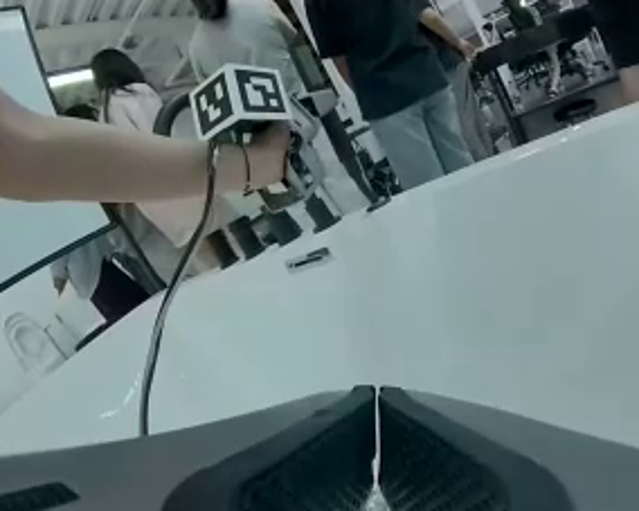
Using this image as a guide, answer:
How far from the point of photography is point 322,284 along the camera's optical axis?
0.57 metres

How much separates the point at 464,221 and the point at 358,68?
0.86m

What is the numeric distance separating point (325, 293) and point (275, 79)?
1.151 ft

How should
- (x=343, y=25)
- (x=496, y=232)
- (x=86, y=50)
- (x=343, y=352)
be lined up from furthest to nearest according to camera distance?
(x=86, y=50)
(x=343, y=25)
(x=343, y=352)
(x=496, y=232)

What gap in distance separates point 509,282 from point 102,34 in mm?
3694

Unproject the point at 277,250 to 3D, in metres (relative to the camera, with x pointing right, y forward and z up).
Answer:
(-0.076, 0.622, 0.008)

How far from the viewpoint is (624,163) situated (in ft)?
0.92

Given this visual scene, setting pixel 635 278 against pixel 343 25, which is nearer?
pixel 635 278

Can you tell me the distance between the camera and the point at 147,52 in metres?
3.30

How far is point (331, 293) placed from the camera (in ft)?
1.87

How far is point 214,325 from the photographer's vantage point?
77.6 cm

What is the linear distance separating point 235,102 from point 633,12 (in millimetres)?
1169

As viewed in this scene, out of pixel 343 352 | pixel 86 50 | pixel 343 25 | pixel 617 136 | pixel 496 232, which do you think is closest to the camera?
pixel 617 136

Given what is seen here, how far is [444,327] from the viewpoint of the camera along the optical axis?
0.48 metres

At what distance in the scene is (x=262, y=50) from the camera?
1.02 metres

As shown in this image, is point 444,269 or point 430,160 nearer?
point 444,269

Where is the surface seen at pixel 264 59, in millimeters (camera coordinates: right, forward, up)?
(-201, 1032, 646)

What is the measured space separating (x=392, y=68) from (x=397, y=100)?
4.31 inches

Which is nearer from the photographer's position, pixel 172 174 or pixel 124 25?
pixel 172 174

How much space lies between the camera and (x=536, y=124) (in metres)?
2.03

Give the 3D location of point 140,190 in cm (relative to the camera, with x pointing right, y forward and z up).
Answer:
(-16.6, 29.8, 5.7)

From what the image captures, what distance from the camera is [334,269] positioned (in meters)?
0.55

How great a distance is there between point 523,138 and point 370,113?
1.62m
